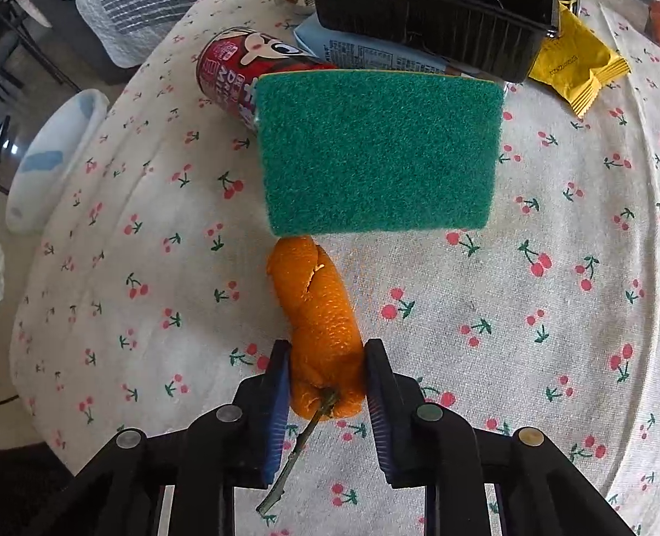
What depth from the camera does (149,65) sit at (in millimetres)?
246

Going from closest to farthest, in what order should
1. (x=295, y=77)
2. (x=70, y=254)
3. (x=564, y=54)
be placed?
1. (x=295, y=77)
2. (x=564, y=54)
3. (x=70, y=254)

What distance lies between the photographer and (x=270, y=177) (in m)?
0.109

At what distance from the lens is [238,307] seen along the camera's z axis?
0.492 feet

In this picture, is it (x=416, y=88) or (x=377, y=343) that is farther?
(x=377, y=343)

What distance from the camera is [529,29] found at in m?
0.080

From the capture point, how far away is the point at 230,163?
177 millimetres

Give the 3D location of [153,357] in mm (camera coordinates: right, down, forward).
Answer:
(-89, 45, 150)

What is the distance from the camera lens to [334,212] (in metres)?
0.116

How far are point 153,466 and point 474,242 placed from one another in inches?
5.68

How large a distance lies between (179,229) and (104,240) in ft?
0.202

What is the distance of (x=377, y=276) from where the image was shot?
144mm

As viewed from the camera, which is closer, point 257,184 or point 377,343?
point 377,343

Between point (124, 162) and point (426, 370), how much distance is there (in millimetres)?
229

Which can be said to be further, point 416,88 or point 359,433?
point 359,433

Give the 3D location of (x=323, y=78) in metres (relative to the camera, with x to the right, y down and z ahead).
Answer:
(-0.002, -0.058, 0.091)

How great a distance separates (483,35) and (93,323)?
241mm

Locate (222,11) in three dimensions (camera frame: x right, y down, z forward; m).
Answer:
(-0.107, -0.255, 0.251)

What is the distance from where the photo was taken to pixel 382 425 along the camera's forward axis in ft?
0.269

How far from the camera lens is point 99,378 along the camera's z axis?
151 mm

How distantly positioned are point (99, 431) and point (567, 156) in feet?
0.981

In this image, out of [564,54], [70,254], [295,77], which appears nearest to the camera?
[295,77]

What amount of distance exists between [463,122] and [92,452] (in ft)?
0.787
